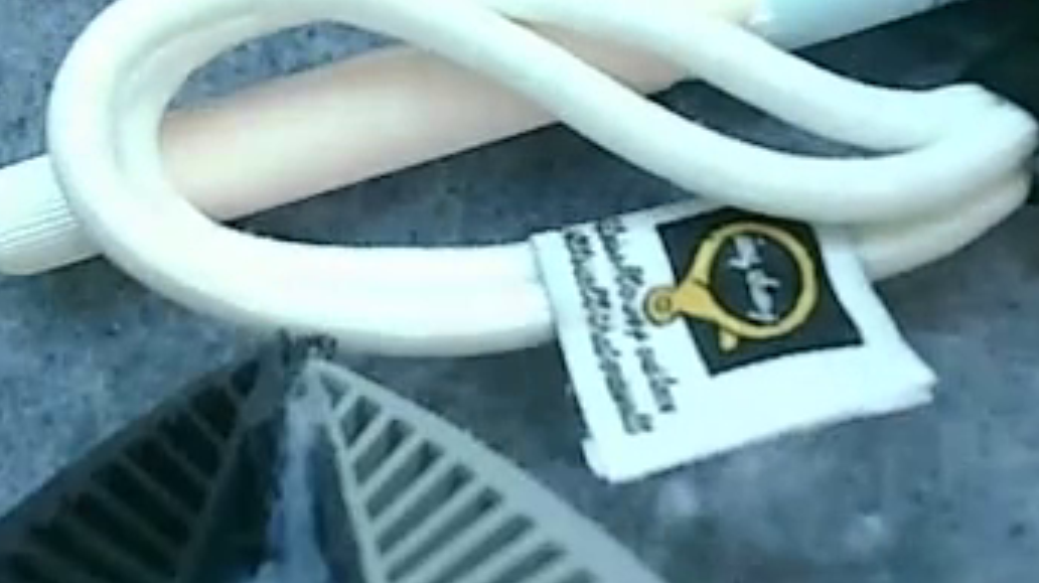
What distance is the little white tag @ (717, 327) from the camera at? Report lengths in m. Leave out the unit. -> 0.120
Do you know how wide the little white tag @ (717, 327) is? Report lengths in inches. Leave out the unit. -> 1.1
